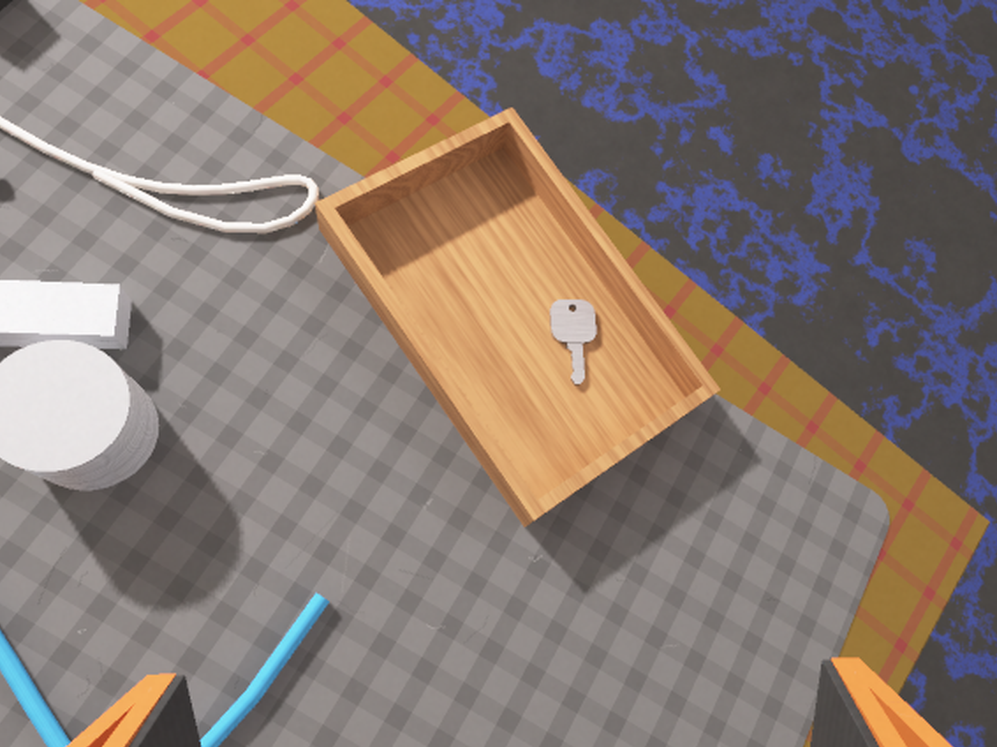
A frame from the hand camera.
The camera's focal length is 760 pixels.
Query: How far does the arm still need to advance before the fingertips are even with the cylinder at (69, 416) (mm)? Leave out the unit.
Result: 181
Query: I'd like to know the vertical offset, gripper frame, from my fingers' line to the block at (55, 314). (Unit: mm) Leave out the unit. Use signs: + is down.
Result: -9
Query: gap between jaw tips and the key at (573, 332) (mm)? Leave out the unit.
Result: 275
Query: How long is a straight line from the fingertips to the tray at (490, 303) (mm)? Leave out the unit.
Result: 279
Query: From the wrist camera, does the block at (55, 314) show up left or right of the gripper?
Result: left
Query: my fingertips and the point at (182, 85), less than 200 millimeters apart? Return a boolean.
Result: False
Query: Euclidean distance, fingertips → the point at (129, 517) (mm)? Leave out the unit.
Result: 265
